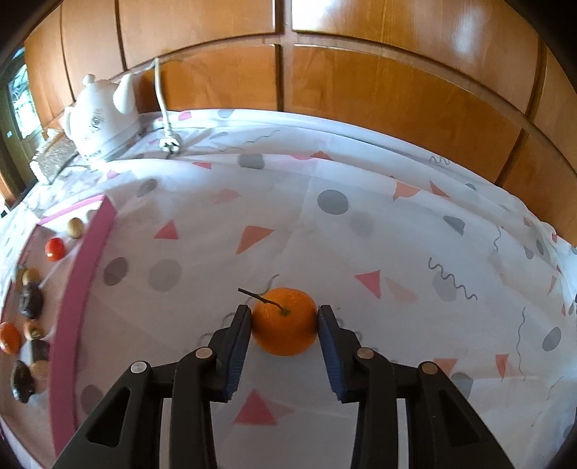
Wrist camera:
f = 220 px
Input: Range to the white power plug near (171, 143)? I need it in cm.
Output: 26.1 cm.
